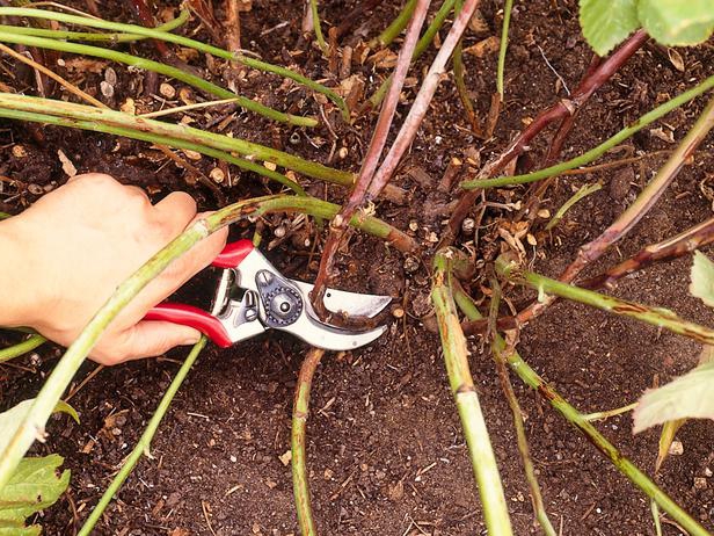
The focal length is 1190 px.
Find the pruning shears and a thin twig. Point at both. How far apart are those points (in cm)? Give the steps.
Pruning shears: pixel (270, 305), depth ≈ 77.0 cm
Thin twig: pixel (541, 123), depth ≈ 70.6 cm
Offset across the image ≈ 19.9 cm
Depth offset = 77.0 - 70.6 = 6.4 cm
Straight-line distance = sqrt(offset across the image^2 + depth offset^2) = sqrt(19.9^2 + 6.4^2) = 20.9 cm
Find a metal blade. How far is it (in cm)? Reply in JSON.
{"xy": [330, 334], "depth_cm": 78.2}
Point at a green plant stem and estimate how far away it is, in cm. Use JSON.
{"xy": [610, 413], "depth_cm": 63.1}
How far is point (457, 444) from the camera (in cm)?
82.6
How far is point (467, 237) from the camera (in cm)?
82.3
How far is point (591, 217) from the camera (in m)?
0.837
